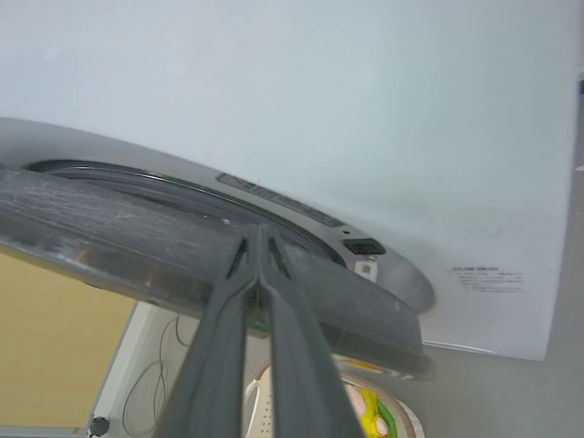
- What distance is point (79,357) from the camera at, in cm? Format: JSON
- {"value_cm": 97.7}
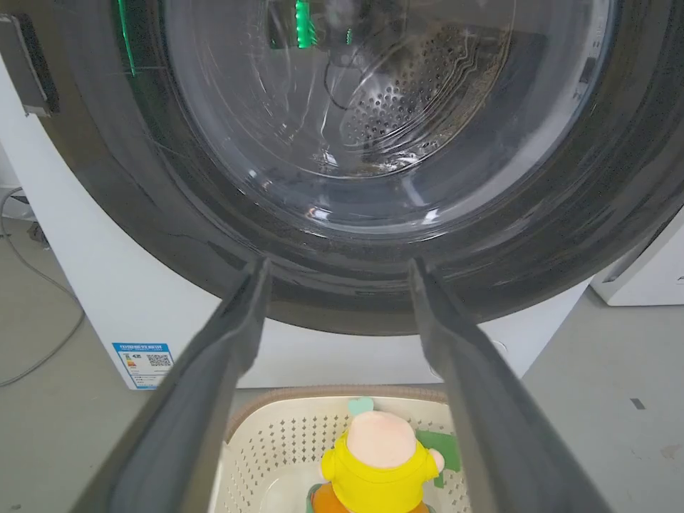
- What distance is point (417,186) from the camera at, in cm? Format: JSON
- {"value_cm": 35.6}
